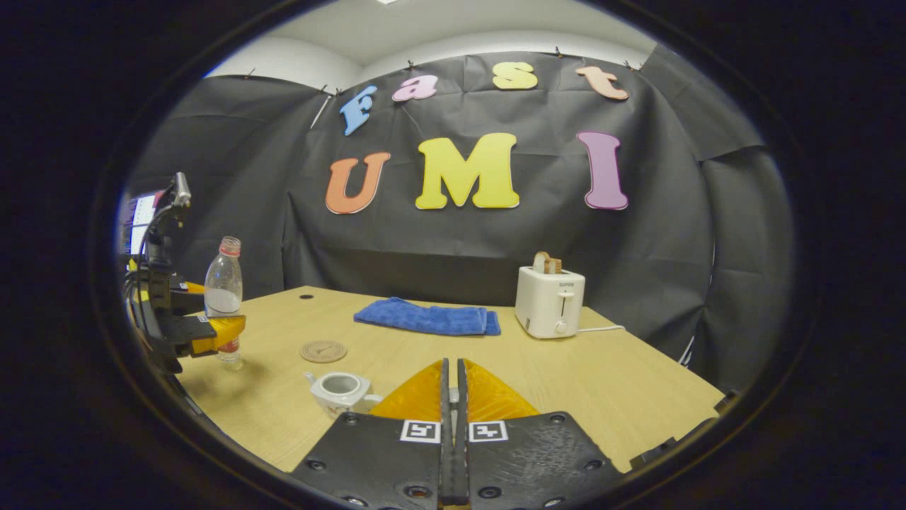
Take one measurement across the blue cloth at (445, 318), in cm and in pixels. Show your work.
Actual size ≈ 36.1 cm
Endpoints: (363, 309), (499, 325)
Size in the image = √((499 − 363)² + (325 − 309)²) = 137 px
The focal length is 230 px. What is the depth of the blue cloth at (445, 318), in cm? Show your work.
Depth = focal length × actual size / size in the image = 230 × 36.1 / 137 = 60.6 cm
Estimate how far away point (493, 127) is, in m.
0.657
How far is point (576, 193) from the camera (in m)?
0.602
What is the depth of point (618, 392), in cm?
24.1
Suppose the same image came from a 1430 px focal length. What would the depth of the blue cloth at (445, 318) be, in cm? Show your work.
Depth = focal length × actual size / size in the image = 1430 × 36.1 / 137 = 376.8 cm
